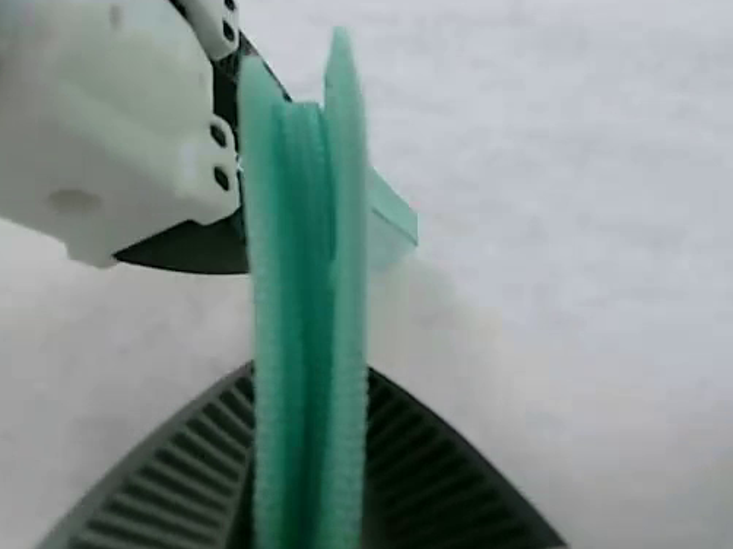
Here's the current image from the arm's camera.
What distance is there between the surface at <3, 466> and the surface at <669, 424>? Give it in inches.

9.7 inches

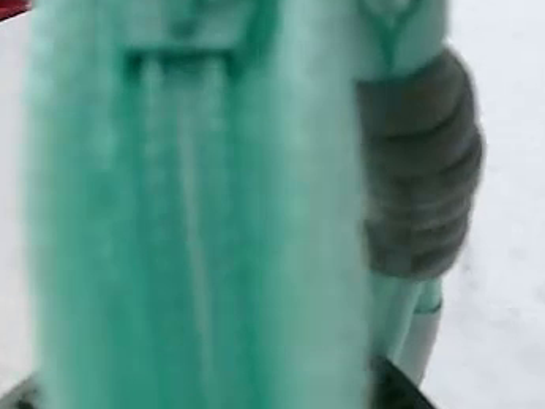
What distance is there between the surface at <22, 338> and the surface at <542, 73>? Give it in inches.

12.1 inches

